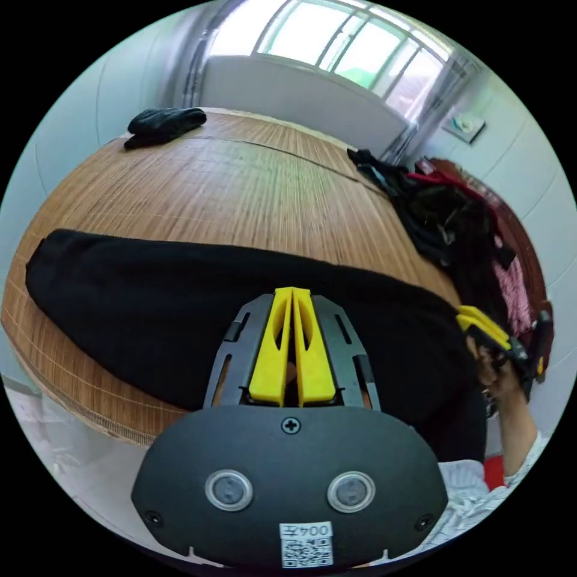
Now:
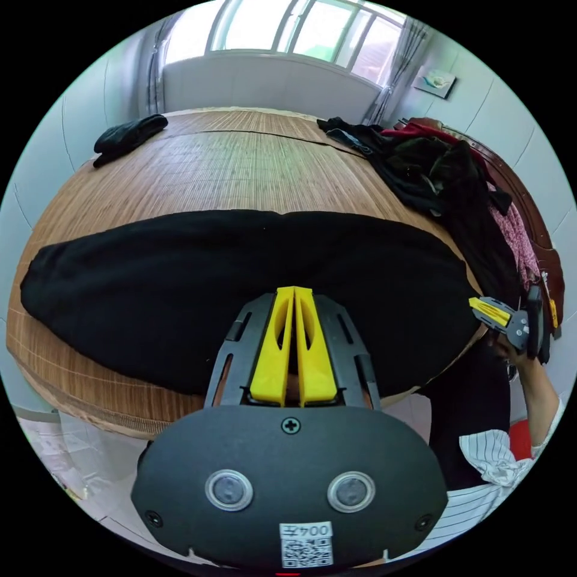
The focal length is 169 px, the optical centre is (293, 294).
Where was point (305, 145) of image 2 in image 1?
[339, 180]
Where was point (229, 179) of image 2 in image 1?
[276, 209]
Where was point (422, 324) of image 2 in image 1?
[423, 372]
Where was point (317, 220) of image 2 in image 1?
[360, 278]
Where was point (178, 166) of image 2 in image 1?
[222, 178]
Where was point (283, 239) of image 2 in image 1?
[335, 295]
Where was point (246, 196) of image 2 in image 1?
[293, 233]
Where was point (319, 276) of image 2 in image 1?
[359, 331]
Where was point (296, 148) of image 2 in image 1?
[332, 182]
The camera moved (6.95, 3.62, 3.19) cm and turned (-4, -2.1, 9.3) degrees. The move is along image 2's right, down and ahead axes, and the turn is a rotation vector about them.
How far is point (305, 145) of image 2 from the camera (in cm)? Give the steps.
Same point in image 1: (339, 180)
Lens distortion: too large to triangulate
Depth ~ 42.4 cm
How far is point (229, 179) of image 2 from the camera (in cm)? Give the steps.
Same point in image 1: (276, 209)
Lens distortion: too large to triangulate
Depth ~ 26.2 cm
